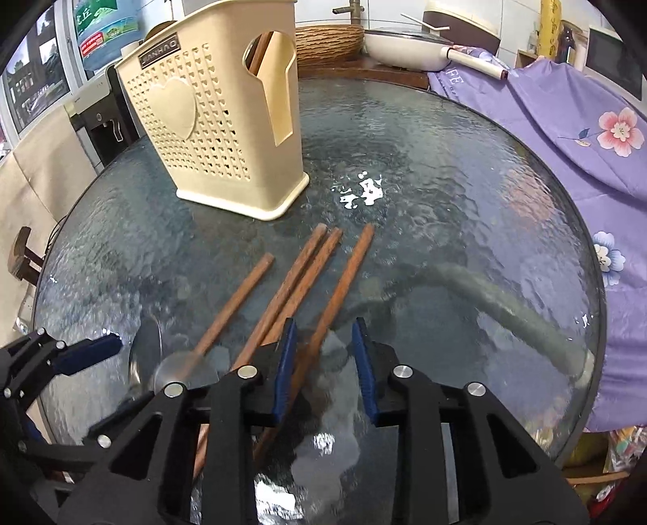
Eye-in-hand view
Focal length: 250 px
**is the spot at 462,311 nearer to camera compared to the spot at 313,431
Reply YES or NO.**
NO

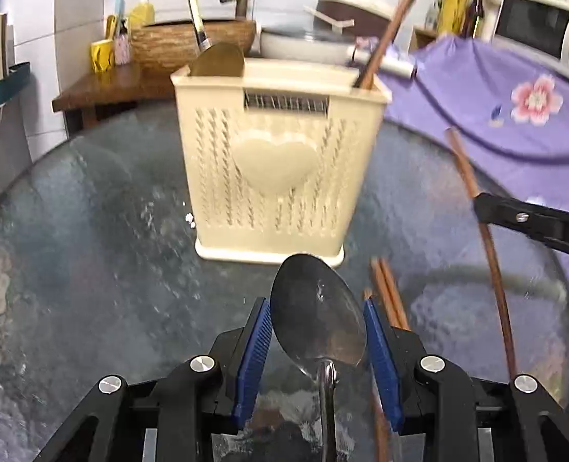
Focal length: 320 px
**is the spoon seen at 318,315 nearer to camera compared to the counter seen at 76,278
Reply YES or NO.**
YES

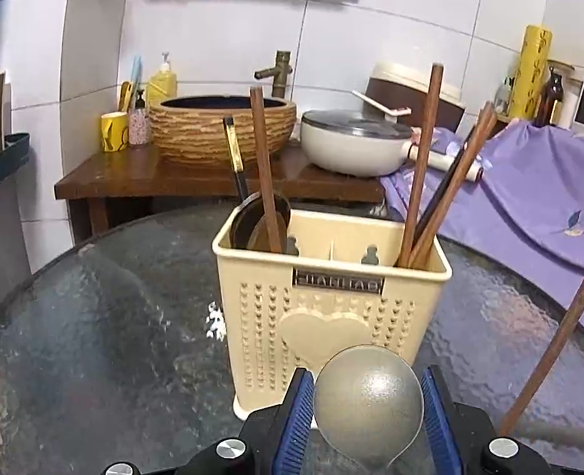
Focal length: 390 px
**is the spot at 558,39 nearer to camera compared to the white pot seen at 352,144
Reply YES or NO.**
NO

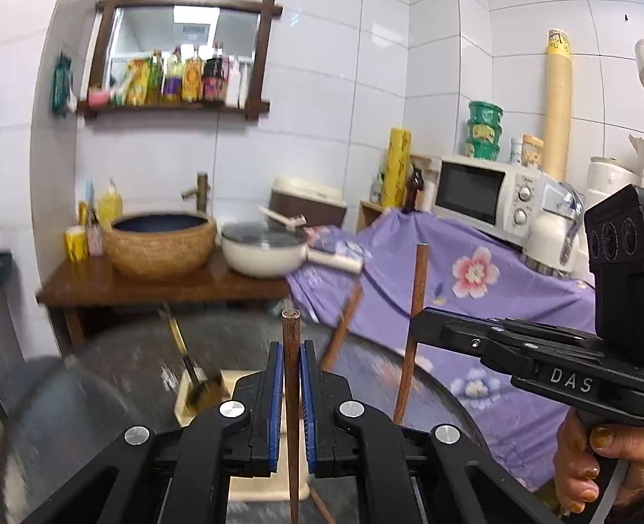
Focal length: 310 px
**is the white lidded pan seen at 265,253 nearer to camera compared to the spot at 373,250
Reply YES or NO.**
YES

